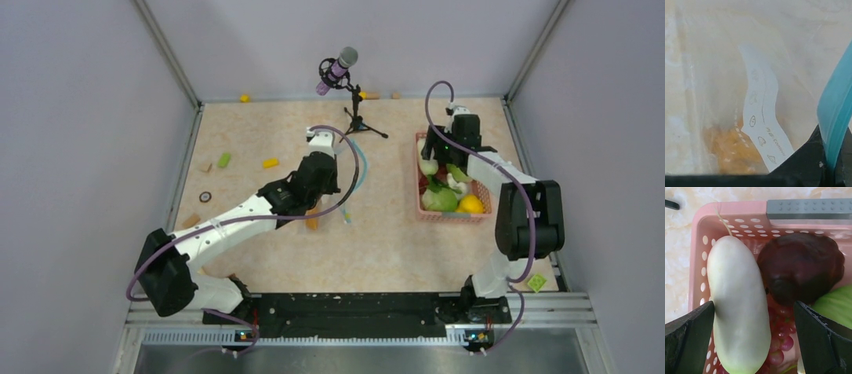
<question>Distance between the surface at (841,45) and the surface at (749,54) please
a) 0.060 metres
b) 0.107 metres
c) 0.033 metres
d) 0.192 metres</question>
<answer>b) 0.107 metres</answer>
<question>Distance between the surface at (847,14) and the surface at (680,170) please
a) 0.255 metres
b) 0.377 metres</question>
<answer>a) 0.255 metres</answer>
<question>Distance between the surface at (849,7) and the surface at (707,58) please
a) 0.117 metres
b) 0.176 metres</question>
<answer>b) 0.176 metres</answer>
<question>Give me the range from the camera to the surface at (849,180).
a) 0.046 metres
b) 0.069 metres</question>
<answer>b) 0.069 metres</answer>
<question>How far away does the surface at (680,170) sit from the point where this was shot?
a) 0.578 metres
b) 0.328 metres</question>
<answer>b) 0.328 metres</answer>
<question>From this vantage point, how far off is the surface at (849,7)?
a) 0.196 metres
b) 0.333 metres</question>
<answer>b) 0.333 metres</answer>
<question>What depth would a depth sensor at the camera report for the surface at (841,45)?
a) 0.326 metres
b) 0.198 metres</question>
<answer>a) 0.326 metres</answer>
